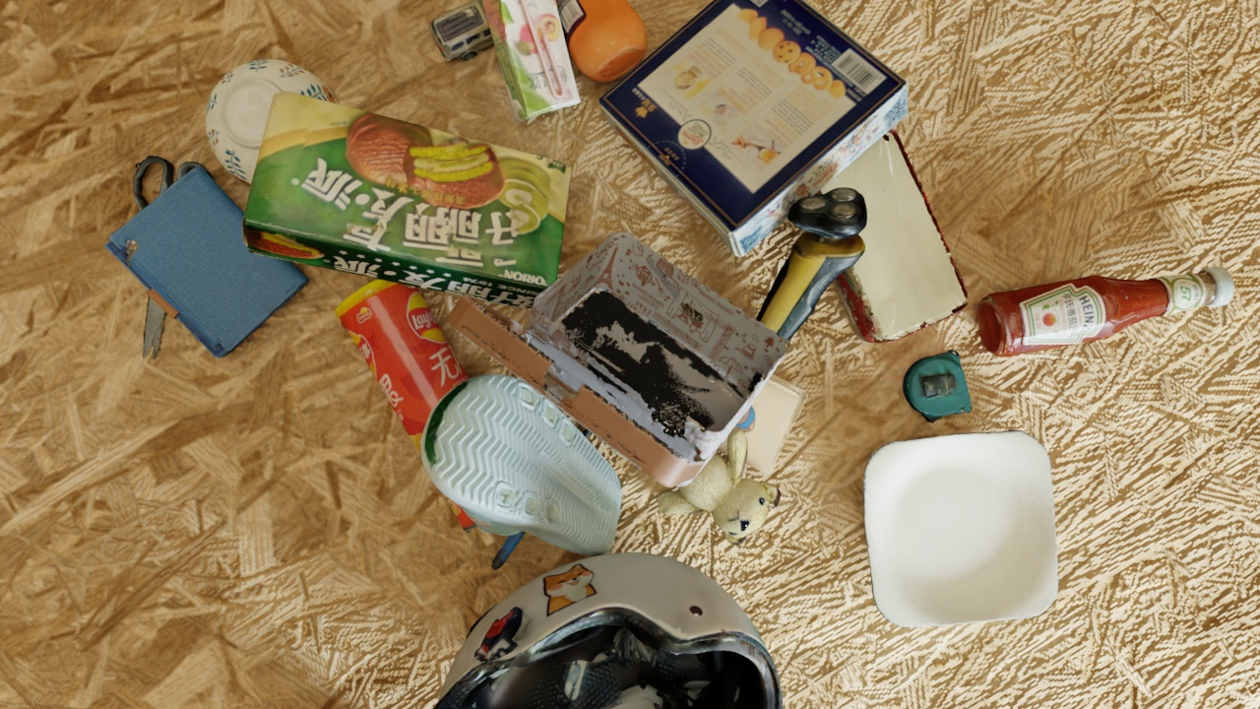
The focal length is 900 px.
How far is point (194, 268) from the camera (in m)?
0.75
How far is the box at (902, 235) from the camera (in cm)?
75.9
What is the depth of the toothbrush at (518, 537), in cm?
78.9
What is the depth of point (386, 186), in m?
0.69
